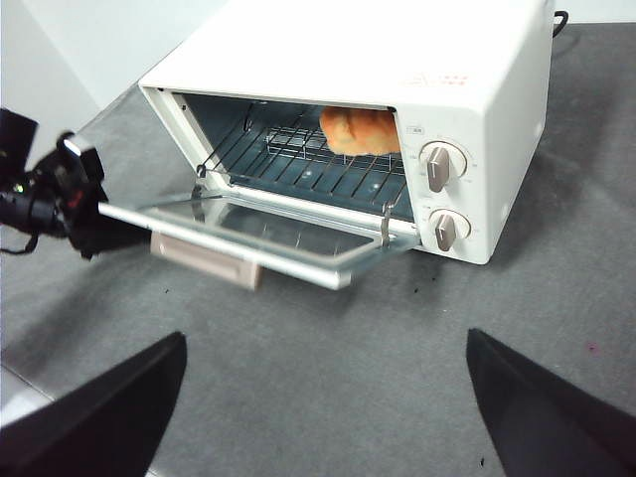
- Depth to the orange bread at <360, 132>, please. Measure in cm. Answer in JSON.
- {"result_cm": 40.3}
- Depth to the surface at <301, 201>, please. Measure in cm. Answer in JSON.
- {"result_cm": 51.5}
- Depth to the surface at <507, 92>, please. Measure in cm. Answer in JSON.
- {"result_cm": 33.1}
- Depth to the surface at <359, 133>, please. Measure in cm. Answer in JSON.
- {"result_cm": 40.5}
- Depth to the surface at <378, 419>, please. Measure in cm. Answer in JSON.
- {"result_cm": 38.5}
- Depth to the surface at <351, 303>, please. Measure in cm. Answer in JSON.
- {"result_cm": 46.8}
